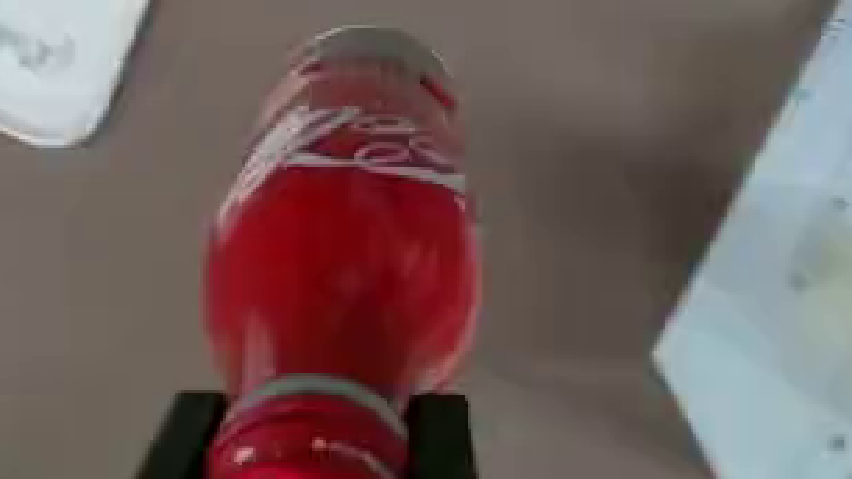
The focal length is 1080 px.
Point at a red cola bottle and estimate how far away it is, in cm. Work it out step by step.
Pixel: (341, 238)
Edges: (213, 339), (466, 348)
Apparent span = √((466 - 213)² + (348 - 339)²) = 253 px
True span ≈ 4.2 cm
Depth = focal length × true span / apparent span = 1080 × 4.2 / 253 = 17.9 cm
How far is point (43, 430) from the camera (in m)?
0.654
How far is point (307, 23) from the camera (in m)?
0.601
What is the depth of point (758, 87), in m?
0.605
